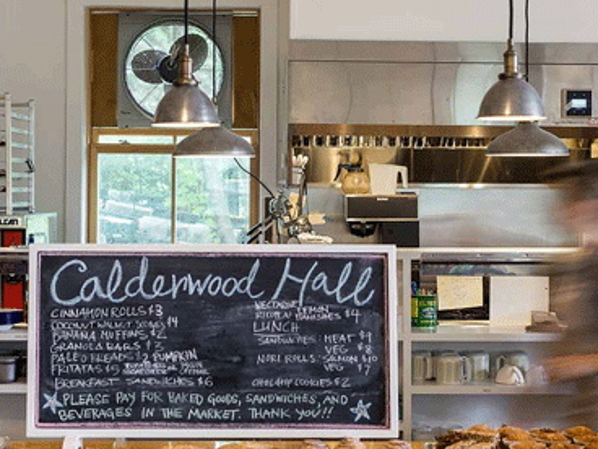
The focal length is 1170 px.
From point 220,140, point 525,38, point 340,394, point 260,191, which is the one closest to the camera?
point 340,394

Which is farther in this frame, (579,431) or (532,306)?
(532,306)

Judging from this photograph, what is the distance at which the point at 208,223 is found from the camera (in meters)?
8.10

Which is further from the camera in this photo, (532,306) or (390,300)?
(532,306)

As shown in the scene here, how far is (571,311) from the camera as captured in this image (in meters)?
3.56

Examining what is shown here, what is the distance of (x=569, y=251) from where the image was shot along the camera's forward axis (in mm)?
3653

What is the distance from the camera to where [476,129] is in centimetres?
703

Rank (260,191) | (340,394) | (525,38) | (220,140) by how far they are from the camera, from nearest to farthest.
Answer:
(340,394) → (220,140) → (525,38) → (260,191)

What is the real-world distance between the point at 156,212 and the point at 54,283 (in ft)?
17.6

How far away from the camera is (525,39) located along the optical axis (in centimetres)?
672

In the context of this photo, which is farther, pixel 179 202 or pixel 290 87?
pixel 179 202

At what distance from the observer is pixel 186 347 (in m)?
2.77

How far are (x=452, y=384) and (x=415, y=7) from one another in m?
2.64

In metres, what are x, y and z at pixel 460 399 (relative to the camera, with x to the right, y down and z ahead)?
(0.70, 0.76, 5.09)

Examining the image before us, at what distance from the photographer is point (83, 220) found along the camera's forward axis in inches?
314

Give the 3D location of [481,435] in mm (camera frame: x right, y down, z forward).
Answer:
(451, 520, 2909)

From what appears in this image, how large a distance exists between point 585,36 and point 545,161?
1.02 meters

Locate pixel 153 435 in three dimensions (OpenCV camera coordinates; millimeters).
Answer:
(-339, 490, 2729)

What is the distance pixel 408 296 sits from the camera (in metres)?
4.88

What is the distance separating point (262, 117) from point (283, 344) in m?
5.30

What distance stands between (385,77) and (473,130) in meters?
0.65

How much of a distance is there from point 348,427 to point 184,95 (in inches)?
82.6

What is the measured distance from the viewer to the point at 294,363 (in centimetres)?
277
